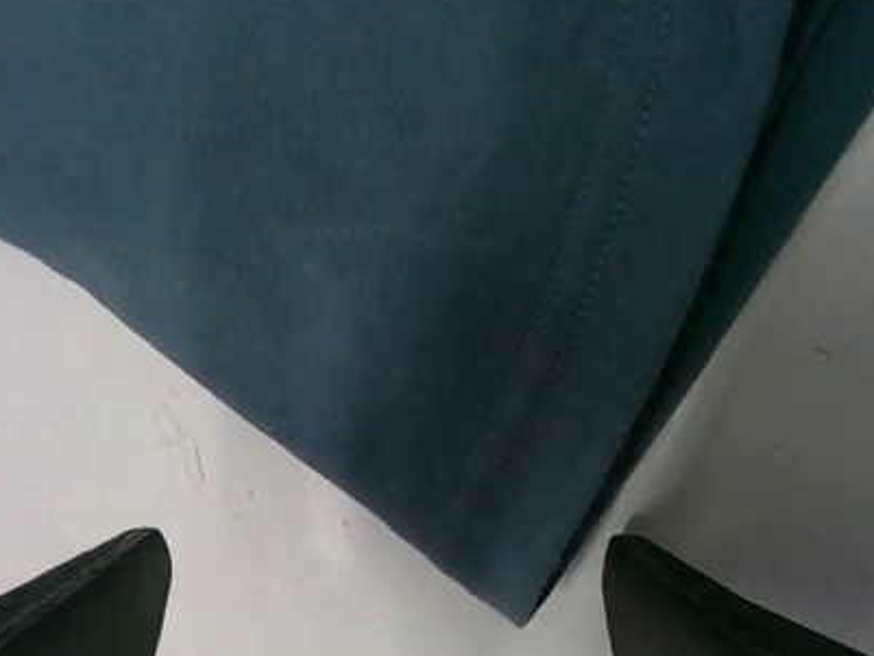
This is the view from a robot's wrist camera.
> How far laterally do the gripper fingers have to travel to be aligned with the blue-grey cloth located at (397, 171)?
Right by 0.2 cm.
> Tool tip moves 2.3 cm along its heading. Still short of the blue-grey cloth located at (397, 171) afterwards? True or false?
True.
